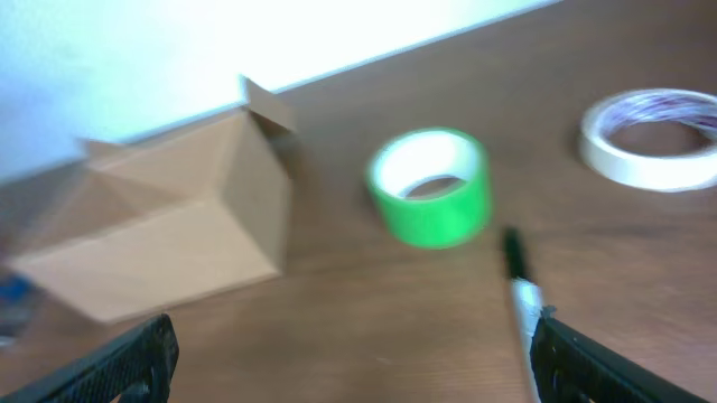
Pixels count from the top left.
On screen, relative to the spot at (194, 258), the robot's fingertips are lower.
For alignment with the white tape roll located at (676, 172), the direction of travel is right.
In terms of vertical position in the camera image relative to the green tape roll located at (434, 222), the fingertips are further down.
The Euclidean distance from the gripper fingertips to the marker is 7.1 inches.
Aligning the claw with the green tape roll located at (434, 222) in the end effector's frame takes 2.2 inches to the right and 2.2 inches down.
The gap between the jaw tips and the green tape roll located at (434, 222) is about 7.3 inches.
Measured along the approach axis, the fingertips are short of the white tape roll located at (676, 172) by 6.4 inches.
